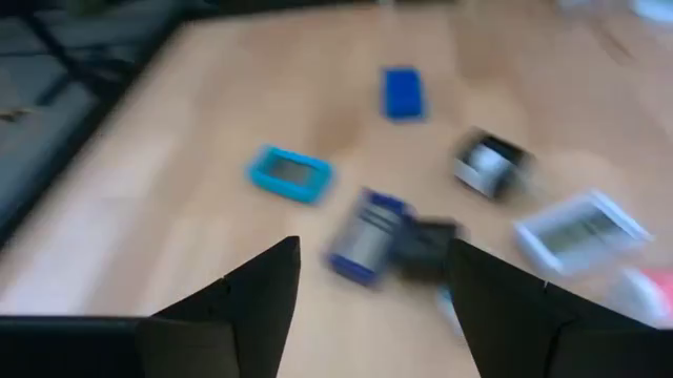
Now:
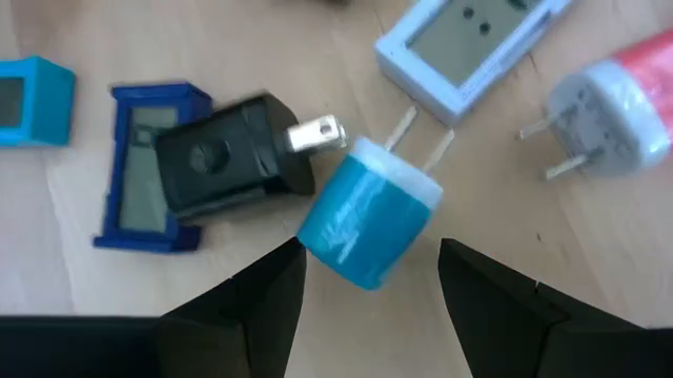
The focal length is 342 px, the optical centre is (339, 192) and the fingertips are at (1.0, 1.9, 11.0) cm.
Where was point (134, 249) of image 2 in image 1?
[341, 268]
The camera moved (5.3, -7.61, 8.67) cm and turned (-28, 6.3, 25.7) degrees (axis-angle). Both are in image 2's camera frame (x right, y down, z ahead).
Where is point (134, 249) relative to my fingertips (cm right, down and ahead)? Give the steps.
Same point in image 1: (341, 268)
Lens distortion: small
Corrected for the turn = (341, 268) rotated by (28, -6.3, -25.7) degrees = (299, 103)
Shift in x = 299 - 134 = 165 px
Pixels from centre = 299 - 339 = -40 px
Depth = (focal length × move right - pixels from centre × move ahead) / shift = (342 × 5.3 - (-40) × 8.67) / 165 = (1812.6 - (-346.8)) / 165 = 2159.4 / 165 = 13.1 cm
Right of the camera = (x - centre x) × depth / focal length = (134 - 339) × 13.1 / 342 = -7.9 cm
Down from the camera = (y - centre y) × depth / focal length = (249 - 192) × 13.1 / 342 = 2.2 cm
Offset = (right, down, depth) - fingertips = (-7.9, 2.2, 13.1) - (1.0, 1.9, 11.0) = (-8.9, 0.3, 2.1) cm
If I closed now, would that point be between the fingertips? no
